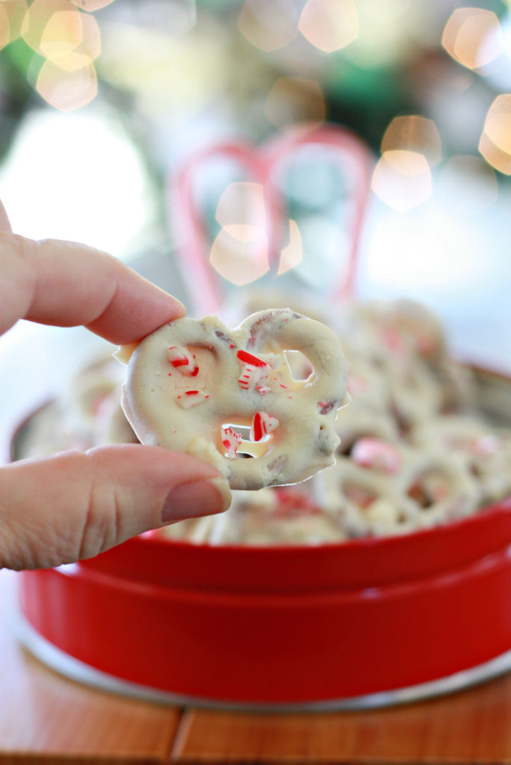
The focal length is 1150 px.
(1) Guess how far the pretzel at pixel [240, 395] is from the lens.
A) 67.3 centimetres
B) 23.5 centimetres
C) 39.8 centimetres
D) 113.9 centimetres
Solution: B
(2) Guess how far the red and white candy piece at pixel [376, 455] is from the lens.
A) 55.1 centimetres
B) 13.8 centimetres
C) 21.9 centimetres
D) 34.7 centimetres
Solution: D
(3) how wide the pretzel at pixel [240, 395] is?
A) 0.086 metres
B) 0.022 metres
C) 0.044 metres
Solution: C
